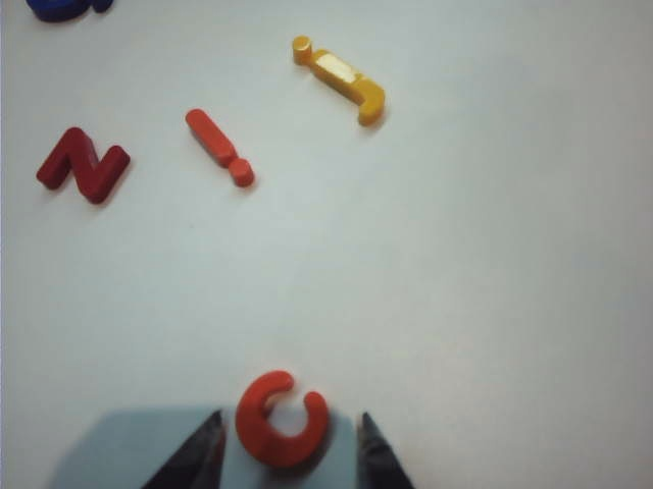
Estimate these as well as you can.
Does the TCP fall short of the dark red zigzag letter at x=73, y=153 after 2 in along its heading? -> yep
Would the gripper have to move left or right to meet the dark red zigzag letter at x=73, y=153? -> left
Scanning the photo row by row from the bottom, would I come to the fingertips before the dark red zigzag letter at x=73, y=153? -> yep
